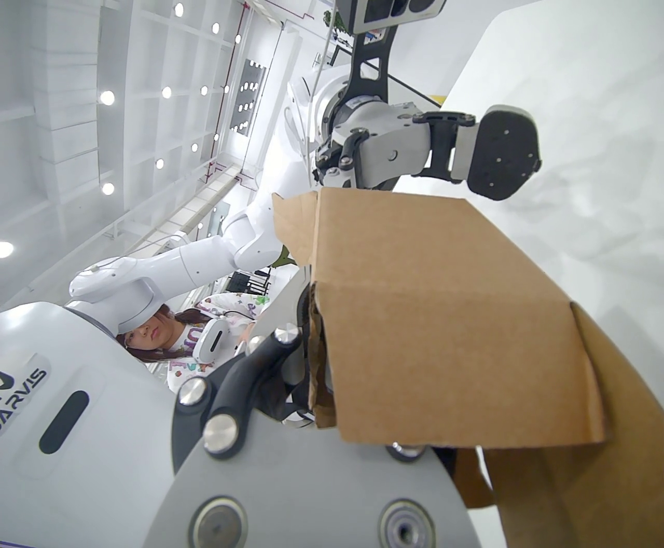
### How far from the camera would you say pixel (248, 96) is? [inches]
233.8 inches.

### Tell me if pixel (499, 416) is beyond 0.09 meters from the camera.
No.

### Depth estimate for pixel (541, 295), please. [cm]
7.1 centimeters.

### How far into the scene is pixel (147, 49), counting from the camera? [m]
3.745 meters.

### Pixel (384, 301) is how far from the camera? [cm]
7.1 centimeters.

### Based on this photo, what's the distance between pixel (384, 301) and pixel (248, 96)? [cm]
735.6 centimeters.

